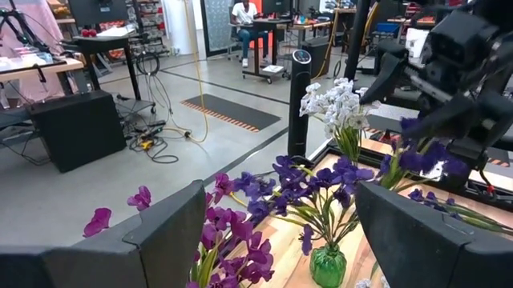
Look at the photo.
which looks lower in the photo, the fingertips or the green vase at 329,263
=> the green vase at 329,263
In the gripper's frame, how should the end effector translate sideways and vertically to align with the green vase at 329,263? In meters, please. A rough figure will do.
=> right: 0.12 m / down: 0.31 m
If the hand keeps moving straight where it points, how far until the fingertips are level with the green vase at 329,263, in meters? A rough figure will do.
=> 0.28 m
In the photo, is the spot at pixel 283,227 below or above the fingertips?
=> below
